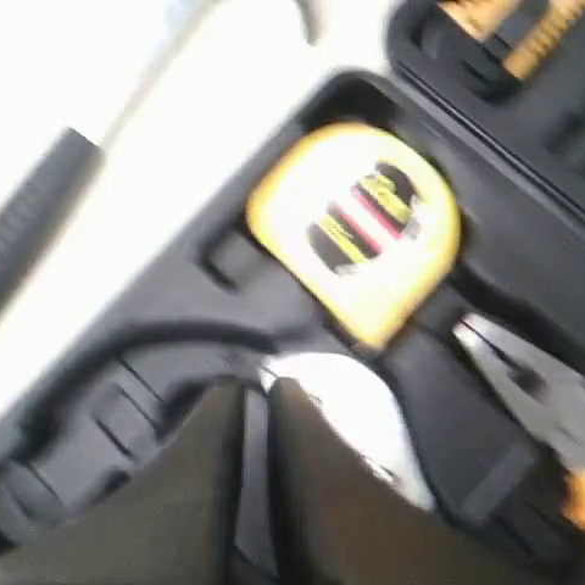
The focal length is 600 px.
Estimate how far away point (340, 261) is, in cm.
19.4
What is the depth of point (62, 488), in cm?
20.7
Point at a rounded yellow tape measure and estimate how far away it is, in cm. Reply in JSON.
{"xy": [354, 210], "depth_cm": 19.6}
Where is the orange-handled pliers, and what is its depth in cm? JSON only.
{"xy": [542, 393], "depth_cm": 18.5}
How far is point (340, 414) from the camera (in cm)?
18.8
